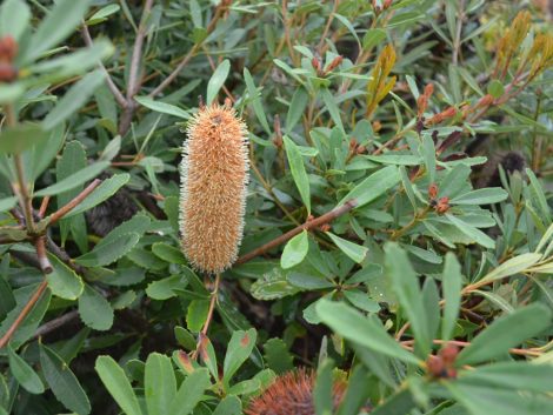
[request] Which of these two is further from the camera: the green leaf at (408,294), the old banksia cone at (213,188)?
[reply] The old banksia cone
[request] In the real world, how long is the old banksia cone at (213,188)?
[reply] 11.0 centimeters
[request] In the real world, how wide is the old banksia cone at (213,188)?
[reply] 4.2 centimeters
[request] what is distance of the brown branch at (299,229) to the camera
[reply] 65.5 centimeters
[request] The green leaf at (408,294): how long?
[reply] 5.6 centimeters
